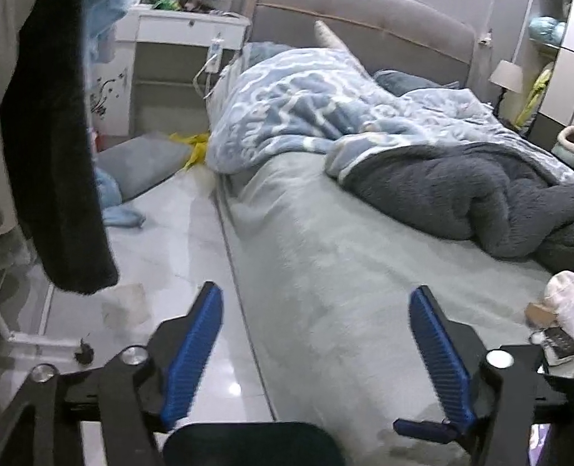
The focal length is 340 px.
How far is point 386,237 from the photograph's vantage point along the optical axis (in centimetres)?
50.1

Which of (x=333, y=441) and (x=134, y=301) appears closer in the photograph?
(x=333, y=441)

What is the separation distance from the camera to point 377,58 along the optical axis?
65.15 inches

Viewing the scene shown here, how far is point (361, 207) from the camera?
56.4cm

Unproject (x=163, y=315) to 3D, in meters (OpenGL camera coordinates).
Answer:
(-0.319, -0.217, -0.829)

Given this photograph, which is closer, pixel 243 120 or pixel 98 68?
pixel 243 120

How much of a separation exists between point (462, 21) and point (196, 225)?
2.15 meters

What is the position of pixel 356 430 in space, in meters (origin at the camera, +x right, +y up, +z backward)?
(0.073, -0.225, -0.334)

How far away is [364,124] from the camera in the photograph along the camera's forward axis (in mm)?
716

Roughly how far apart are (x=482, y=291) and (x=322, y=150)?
447mm

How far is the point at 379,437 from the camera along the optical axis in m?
0.30

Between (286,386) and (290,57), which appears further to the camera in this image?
(290,57)

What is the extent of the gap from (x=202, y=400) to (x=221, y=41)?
1354 millimetres

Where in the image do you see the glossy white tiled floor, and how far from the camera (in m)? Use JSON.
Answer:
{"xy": [184, 234], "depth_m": 1.118}

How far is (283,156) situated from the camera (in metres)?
0.73

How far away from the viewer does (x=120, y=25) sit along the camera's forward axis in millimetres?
1122

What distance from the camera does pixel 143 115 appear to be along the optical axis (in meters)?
1.66

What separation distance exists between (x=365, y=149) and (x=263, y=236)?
0.27 metres
